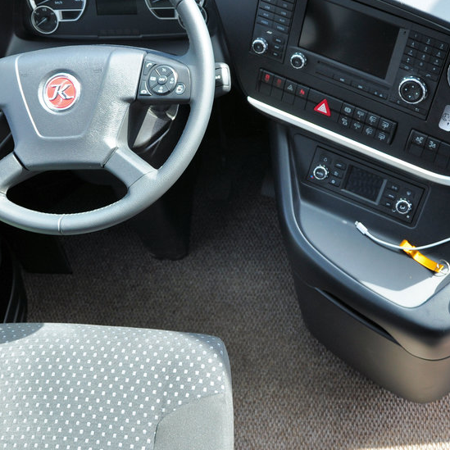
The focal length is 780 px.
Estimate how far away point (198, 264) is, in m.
1.961
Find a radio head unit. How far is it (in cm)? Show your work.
Location: (349, 44)
Edges: (259, 7), (440, 78)
Span in pixels = √((440 − 259)² + (78 − 7)²) = 194 px
True span ≈ 32.5 cm
Distance from the camera = focal length × true span / span in pixels = 780 × 32.5 / 194 = 130.7 cm
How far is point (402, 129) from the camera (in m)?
1.342
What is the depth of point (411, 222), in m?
1.404
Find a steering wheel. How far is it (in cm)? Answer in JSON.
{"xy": [67, 96], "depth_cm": 123.4}
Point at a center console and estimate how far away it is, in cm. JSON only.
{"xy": [391, 165], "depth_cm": 138.8}
